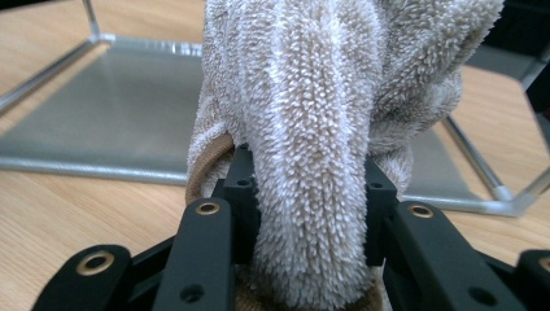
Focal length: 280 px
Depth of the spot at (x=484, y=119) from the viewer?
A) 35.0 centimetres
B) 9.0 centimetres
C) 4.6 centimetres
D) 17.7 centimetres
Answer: A)
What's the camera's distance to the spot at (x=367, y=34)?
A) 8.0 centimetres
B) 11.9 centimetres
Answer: A)
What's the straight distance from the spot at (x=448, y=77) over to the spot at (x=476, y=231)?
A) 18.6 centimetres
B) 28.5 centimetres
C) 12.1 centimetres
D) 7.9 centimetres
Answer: A)
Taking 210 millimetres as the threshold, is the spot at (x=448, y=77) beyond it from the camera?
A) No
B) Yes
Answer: A)
